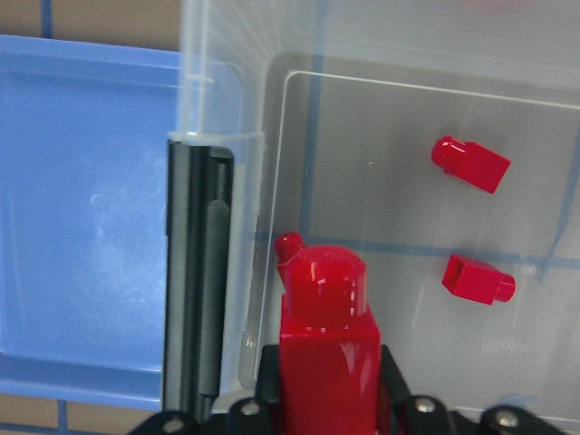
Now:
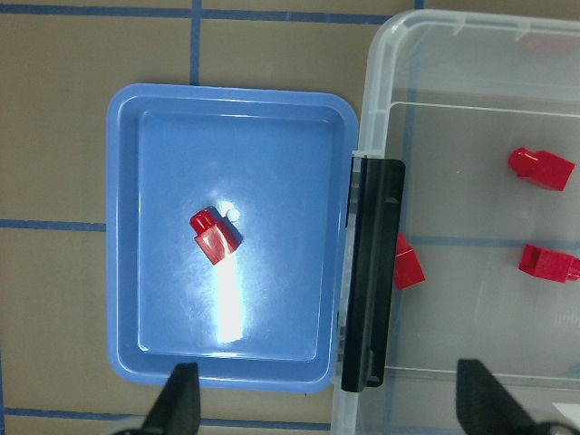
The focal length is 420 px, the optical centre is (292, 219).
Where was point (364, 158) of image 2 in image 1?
[171, 143]
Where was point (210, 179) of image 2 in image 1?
[74, 158]
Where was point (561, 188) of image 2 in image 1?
[493, 189]
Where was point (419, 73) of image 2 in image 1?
[327, 37]
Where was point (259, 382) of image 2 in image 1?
[129, 399]
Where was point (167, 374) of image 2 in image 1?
[23, 383]
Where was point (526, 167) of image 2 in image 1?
[453, 161]
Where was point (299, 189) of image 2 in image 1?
hidden
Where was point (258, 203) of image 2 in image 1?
[132, 189]
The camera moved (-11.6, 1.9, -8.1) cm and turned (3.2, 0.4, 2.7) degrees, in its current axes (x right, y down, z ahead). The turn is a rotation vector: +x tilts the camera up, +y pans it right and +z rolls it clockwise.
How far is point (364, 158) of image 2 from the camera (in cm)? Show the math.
In image 1: (171, 143)
Lens distortion: small
With the camera's turn undone = (171, 143) rotated by (-3.2, -0.4, -2.7) degrees = (166, 173)
Shift in x = 166 - 364 = -198 px
Pixels from centre = 166 - 292 = -126 px
Depth = (focal length * move right - pixels from centre * move ahead) / shift = (420 * (-11.6) - (-126) * (-8.1)) / (-198) = (-4872 - 1020.6) / (-198) = -5892.6 / (-198) = 29.8 cm
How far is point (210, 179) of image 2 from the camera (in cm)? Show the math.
In image 1: (74, 158)
Lens distortion: small
With the camera's turn undone = (74, 158) rotated by (-3.2, -0.4, -2.7) degrees = (69, 192)
Shift in x = 69 - 210 = -141 px
Pixels from centre = 69 - 292 = -223 px
Depth = (focal length * move right - pixels from centre * move ahead) / shift = (420 * (-11.6) - (-223) * (-8.1)) / (-141) = (-4872 - 1806.3) / (-141) = -6678.3 / (-141) = 47.4 cm
